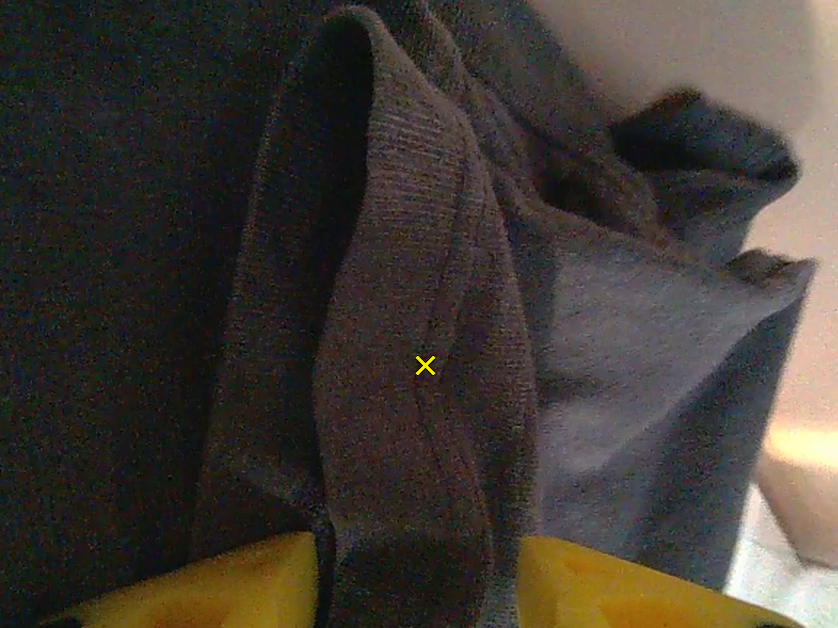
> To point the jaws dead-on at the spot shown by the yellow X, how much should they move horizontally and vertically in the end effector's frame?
right: 0.1 cm, up: 3.1 cm
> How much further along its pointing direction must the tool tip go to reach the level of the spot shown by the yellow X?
1.0 cm
